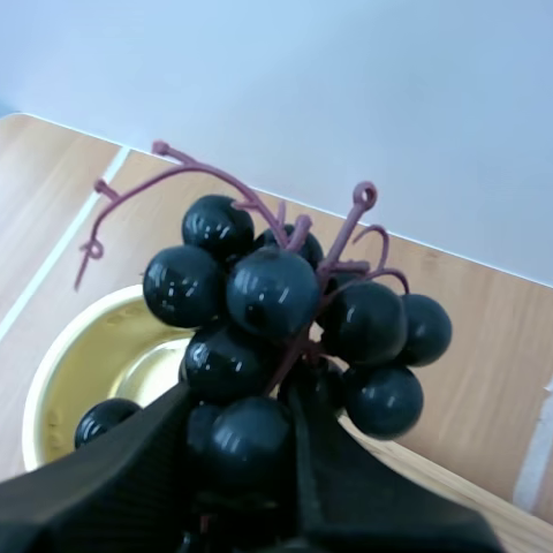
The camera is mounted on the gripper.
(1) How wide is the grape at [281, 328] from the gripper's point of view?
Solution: Roughly 0.022 m.
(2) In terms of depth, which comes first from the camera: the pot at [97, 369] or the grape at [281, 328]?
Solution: The grape.
